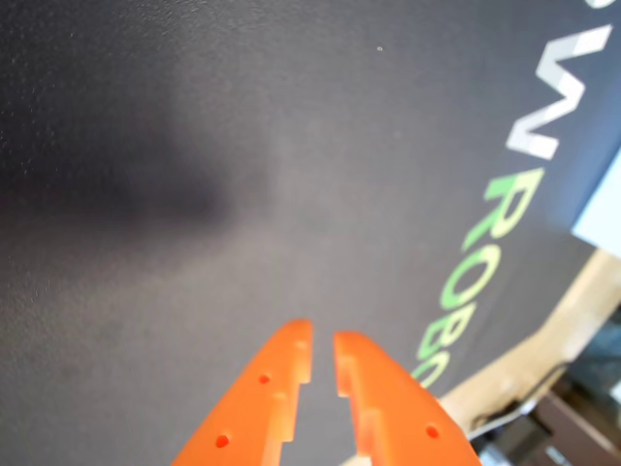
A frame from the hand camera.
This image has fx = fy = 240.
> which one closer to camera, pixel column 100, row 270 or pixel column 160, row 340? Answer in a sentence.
In the comparison between pixel column 100, row 270 and pixel column 160, row 340, the closer to the camera is pixel column 100, row 270.
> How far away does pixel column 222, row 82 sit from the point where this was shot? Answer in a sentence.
Relative to the camera, pixel column 222, row 82 sits at a depth of 4.1 inches.
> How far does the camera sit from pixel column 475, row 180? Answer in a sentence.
The range from the camera to pixel column 475, row 180 is 8.7 inches.
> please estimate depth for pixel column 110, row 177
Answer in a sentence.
From where the picture was taken, pixel column 110, row 177 is about 3.9 inches away.
